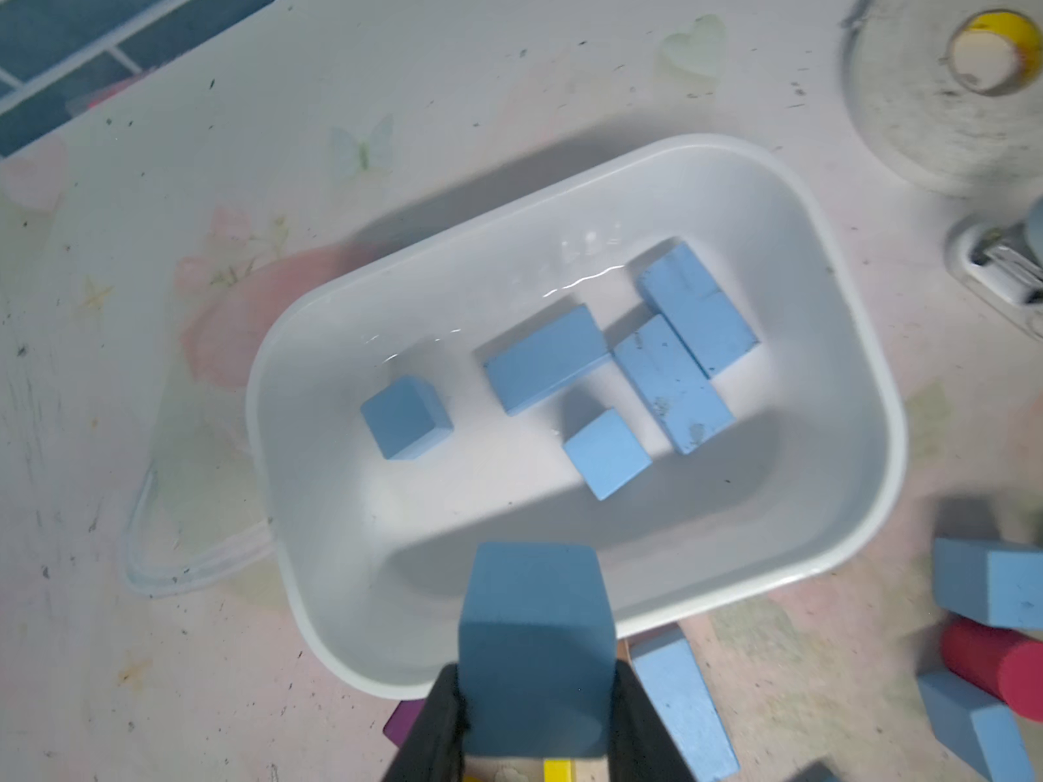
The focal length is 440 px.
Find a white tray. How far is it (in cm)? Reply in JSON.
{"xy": [733, 519], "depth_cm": 21.9}
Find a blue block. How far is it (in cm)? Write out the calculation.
Location: (538, 620)
Endpoints: (458, 649), (615, 651)
Size in pixels = sqrt((615 - 458)^2 + (651 - 649)^2) = 157 px
True size ≈ 2.9 cm
Depth = focal length * true size / size in pixels = 440 * 2.9 / 157 = 8.1 cm
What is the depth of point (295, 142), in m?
0.270
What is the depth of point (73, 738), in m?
0.262
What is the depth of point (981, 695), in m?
0.185
